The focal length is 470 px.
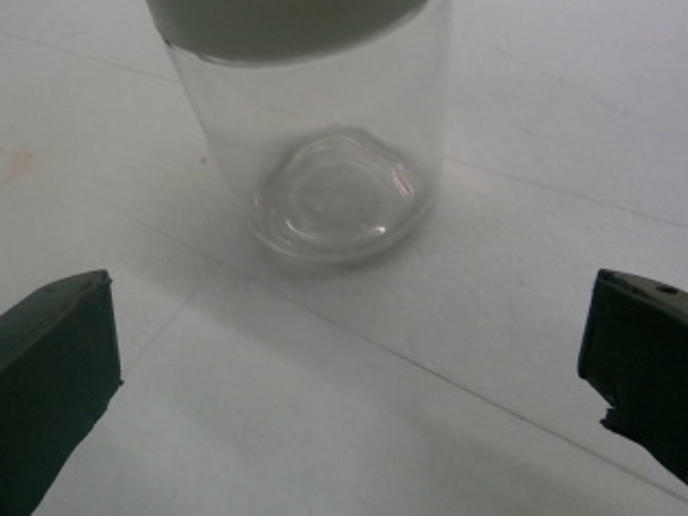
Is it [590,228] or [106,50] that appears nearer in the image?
[590,228]

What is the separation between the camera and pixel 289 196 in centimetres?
20.3

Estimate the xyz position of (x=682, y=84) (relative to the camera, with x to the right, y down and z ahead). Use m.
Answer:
(0.153, -0.079, 0.225)

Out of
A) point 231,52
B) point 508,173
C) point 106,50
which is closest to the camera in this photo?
point 231,52

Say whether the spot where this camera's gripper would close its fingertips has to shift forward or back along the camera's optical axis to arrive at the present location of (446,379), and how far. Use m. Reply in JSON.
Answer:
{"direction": "forward", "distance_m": 0.042}

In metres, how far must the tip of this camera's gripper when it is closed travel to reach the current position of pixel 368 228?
0.081

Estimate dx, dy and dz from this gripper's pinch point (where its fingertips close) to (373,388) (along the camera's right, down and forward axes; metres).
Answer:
(0.010, 0.036, 0.043)

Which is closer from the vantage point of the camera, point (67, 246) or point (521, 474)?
point (521, 474)

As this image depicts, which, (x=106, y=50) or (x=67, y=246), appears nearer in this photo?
(x=67, y=246)

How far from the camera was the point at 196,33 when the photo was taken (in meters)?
0.106

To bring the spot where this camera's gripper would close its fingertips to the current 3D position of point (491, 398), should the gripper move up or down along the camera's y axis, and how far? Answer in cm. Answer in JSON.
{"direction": "down", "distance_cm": 3.7}

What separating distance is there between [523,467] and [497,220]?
0.092m

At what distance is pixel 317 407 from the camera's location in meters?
0.153

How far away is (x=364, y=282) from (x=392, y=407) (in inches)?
1.91

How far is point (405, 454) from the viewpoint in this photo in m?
0.142

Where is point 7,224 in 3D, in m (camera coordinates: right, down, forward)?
(-0.170, -0.017, 0.221)

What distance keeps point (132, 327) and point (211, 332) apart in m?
0.034

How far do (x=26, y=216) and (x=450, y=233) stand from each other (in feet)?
0.673

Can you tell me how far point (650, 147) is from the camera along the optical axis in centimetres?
20.4

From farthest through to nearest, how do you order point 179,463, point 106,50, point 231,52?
point 106,50 → point 179,463 → point 231,52

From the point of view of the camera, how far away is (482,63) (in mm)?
252

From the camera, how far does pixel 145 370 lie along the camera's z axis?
16.7cm

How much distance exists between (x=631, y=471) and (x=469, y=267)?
7.7 centimetres

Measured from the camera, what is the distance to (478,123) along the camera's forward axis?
225 mm

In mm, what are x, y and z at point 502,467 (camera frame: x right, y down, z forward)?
(45, 60, 138)

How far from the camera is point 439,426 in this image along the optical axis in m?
0.146

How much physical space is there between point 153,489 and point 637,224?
7.61 inches
